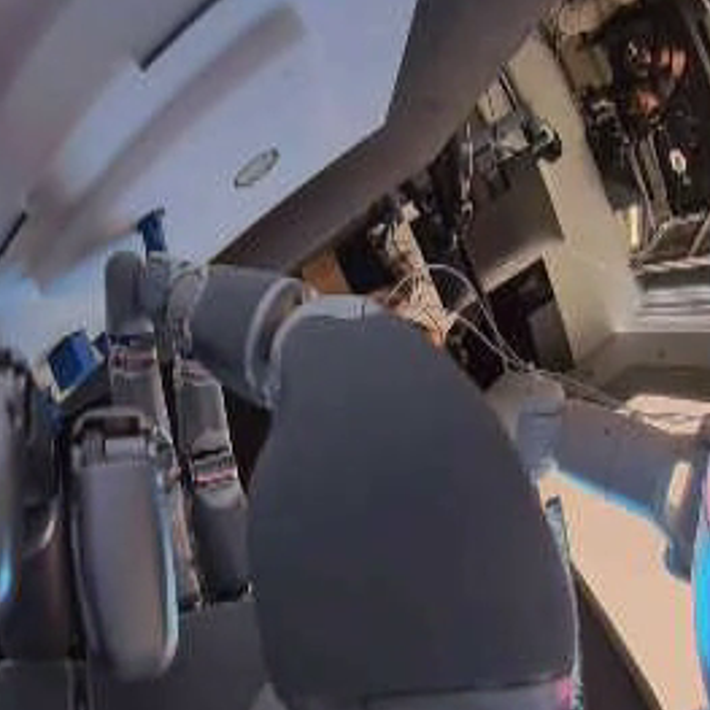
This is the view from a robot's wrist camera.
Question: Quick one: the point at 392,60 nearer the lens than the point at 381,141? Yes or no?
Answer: yes

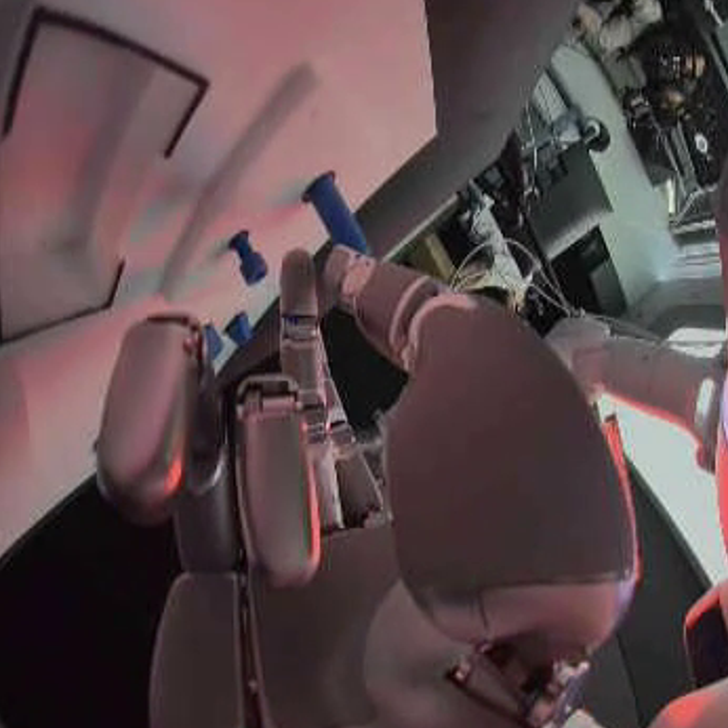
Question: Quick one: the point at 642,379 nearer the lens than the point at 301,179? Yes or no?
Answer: no

